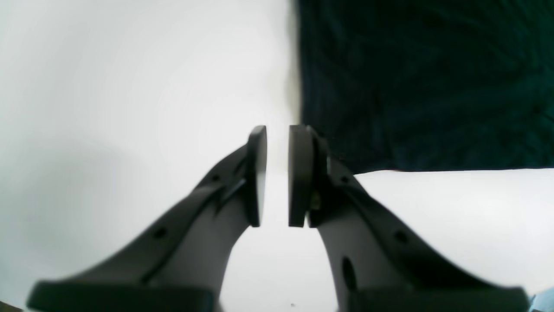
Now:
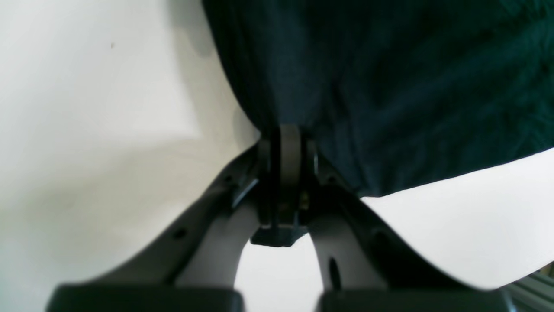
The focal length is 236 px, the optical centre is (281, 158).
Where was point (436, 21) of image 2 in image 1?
[454, 96]
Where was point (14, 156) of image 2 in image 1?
[172, 152]
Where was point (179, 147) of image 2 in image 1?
[275, 160]
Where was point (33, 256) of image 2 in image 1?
hidden
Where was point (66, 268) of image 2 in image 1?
hidden
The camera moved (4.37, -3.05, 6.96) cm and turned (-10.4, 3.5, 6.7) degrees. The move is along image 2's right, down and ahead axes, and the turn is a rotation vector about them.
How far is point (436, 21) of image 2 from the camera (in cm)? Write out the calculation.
In image 1: (454, 96)
Lens distortion: small
With the camera's turn undone = (454, 96) rotated by (10.4, -3.5, -6.7) degrees = (433, 31)
Disparity in y = 31 - 21 = 10 px
Pixels from centre = 31 - 158 = -127 px
Depth = (focal length * move down - pixels from centre * move ahead) / disparity = (236 * (-3.05) - (-127) * 6.96) / 10 = (-719.8 - (-883.92)) / 10 = 164.12 / 10 = 16.4 cm
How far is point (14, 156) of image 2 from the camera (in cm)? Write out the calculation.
In image 1: (172, 152)
Lens distortion: too large to triangulate
Depth: about 13.8 cm
